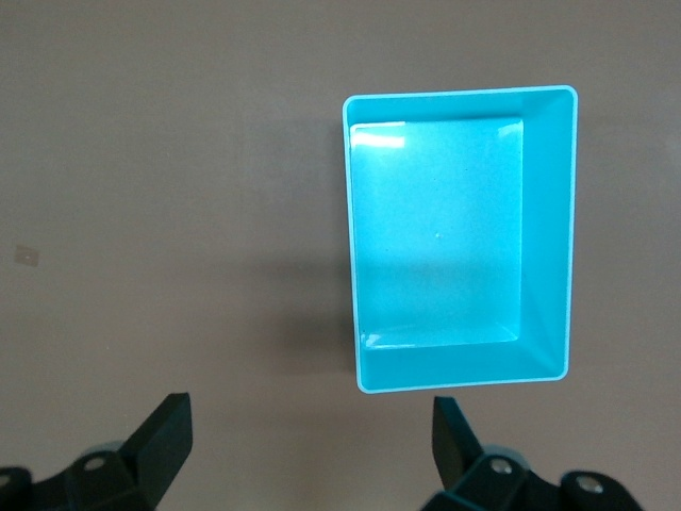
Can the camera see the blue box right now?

Yes.

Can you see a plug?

No.

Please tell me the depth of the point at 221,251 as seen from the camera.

I'd say 532 millimetres.

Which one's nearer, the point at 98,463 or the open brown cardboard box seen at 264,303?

No open brown cardboard box in view, so I can't say.

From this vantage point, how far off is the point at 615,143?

About 524 millimetres.

